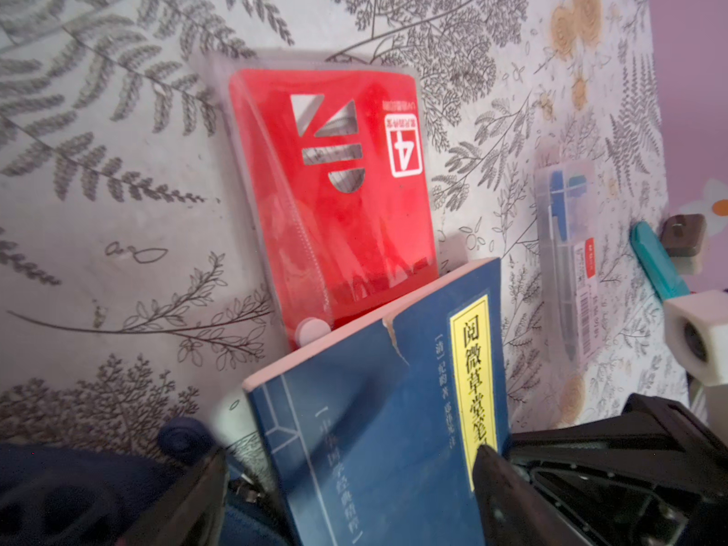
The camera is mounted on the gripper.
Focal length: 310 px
Q: Report the depth value at pixel 176,337.
A: 9.4 centimetres.
Q: Is the distance from the camera to pixel 169,78 greater than the distance to the flat red plastic pouch seen at 344,189? (yes/no)
A: No.
Q: distance from camera to pixel 128,386?
A: 8.7 centimetres.
Q: Give the depth of pixel 130,23 relative to the camera.
A: 8.7 centimetres.
